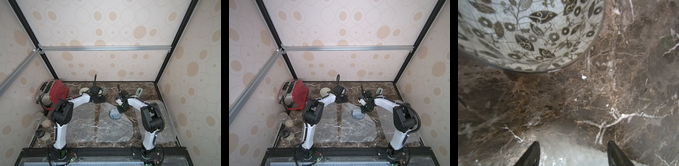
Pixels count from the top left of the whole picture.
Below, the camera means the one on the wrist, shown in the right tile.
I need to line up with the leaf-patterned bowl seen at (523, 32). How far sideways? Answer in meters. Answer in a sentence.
Lining my fingers up with the leaf-patterned bowl seen at (523, 32) takes a sideways move of 0.050 meters left.
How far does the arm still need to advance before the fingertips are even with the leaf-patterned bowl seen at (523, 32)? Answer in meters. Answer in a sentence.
The fingertips would draw even with the leaf-patterned bowl seen at (523, 32) after a forward move of 0.053 meters.
